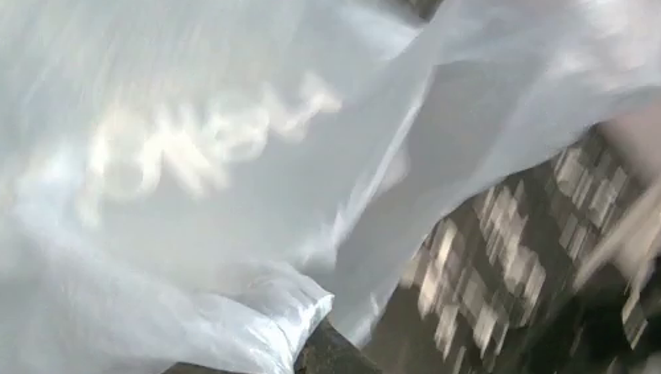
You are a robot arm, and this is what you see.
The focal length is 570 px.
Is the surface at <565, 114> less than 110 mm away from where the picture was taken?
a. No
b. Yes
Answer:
a.
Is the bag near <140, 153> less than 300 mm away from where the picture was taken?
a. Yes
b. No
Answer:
b.
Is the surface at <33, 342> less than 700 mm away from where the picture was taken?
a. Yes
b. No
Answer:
a.
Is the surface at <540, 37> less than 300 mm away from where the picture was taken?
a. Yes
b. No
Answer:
a.
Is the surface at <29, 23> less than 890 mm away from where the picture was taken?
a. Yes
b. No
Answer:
a.
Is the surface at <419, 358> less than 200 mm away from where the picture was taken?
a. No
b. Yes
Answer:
a.
